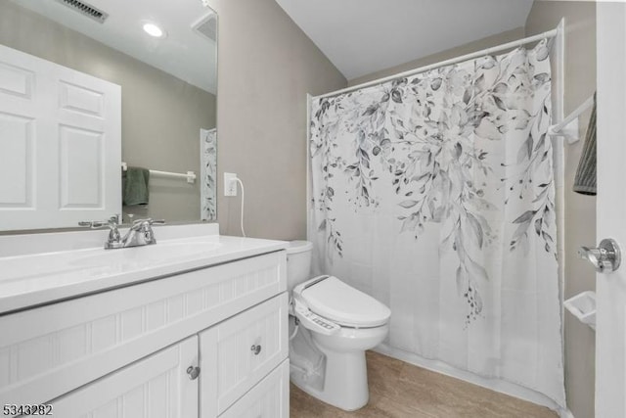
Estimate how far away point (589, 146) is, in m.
0.675
